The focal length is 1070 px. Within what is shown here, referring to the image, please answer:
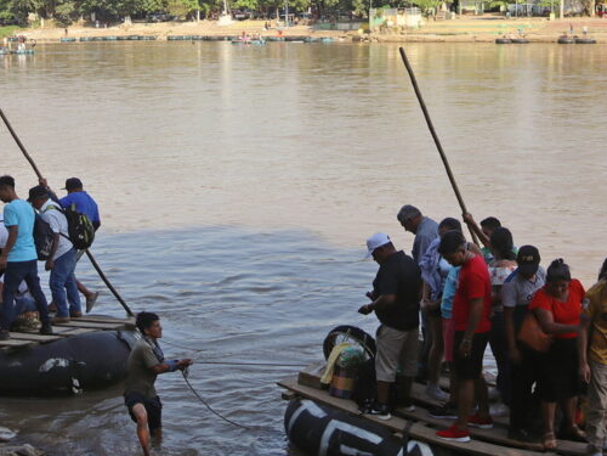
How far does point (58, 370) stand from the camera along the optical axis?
1000 cm

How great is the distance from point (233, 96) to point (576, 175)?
2445cm

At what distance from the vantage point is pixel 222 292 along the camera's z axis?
1487cm

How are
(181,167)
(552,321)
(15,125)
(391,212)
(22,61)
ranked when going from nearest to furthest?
(552,321) → (391,212) → (181,167) → (15,125) → (22,61)

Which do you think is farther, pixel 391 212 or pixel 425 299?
pixel 391 212

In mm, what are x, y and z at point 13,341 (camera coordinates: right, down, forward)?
(-2725, 1063, 10028)

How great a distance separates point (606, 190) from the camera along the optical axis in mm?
22760

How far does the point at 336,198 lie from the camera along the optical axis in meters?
22.1

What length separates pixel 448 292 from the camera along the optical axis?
25.2 feet

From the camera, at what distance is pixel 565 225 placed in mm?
19203

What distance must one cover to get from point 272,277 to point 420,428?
799 cm

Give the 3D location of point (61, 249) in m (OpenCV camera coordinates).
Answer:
(-2.39, 0.22, 10.54)

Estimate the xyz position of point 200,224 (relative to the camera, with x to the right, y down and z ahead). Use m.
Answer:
(-1.89, -0.07, 19.72)

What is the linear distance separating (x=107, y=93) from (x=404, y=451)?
141 ft

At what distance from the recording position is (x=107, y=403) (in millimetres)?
10211

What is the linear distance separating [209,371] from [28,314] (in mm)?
2158

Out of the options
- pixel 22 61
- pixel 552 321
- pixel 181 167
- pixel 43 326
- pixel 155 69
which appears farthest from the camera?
pixel 22 61

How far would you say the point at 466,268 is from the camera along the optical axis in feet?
24.0

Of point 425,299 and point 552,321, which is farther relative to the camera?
point 425,299

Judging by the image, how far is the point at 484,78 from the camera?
172ft

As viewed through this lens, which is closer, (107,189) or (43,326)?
(43,326)

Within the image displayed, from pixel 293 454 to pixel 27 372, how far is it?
106 inches

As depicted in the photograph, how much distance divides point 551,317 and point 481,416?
3.49 feet
